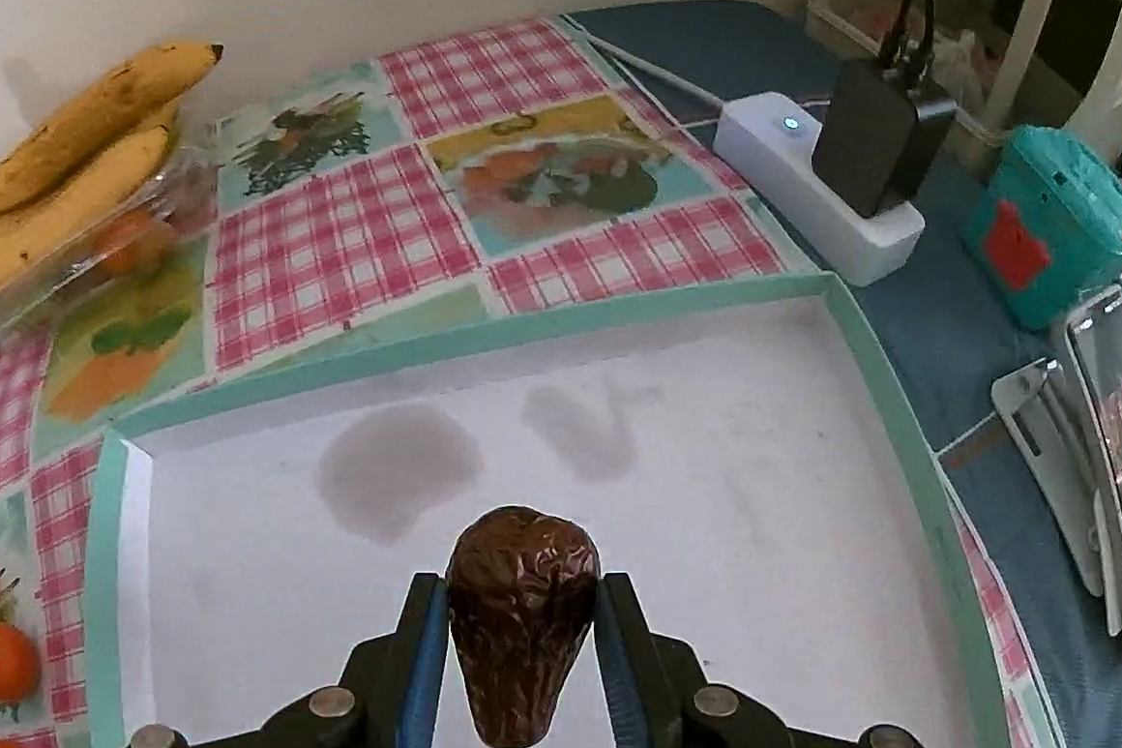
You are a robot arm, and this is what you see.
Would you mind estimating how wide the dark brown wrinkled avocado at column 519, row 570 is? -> 28 millimetres
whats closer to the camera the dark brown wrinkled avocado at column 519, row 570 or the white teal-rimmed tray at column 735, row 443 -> The dark brown wrinkled avocado
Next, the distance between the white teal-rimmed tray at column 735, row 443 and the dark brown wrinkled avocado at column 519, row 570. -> 128 millimetres
